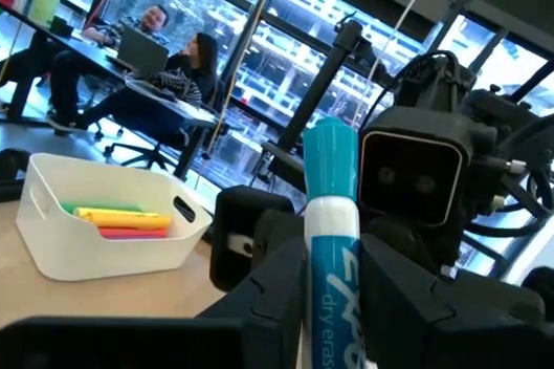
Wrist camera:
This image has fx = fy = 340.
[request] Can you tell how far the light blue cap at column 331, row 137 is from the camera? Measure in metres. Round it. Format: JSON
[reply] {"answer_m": 0.10}
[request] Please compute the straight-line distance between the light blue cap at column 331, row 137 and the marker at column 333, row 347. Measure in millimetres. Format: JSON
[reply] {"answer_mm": 59}
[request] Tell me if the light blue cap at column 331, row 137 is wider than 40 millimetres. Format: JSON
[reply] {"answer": false}
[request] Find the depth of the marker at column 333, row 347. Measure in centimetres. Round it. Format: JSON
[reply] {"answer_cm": 9}
